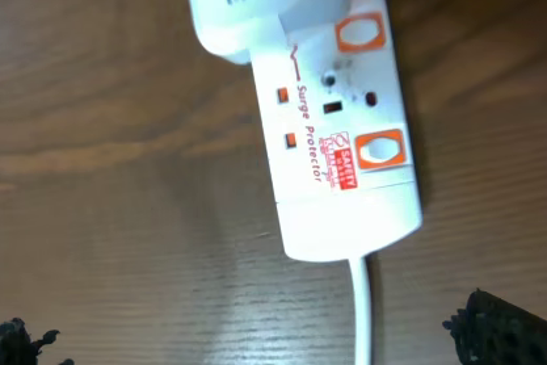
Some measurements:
Prompt: Checking alignment with the white adapter at column 289, row 9: does the arm go left or right?
Response: right

Prompt: What's the forward offset of the white adapter at column 289, row 9 from the fingertips along the tool axis? (Unit: cm)
Response: 11.3

